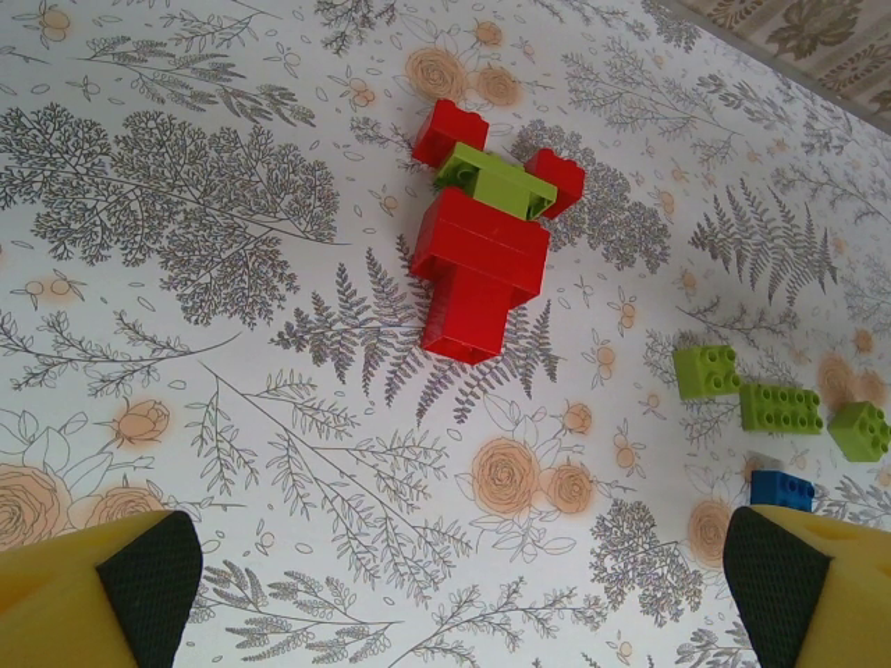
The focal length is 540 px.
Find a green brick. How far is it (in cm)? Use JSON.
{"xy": [858, 427], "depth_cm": 37.8}
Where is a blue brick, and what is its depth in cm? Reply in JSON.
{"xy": [774, 487], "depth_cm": 33.8}
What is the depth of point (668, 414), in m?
0.340
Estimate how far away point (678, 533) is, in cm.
32.2
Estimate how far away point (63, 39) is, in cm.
25.2
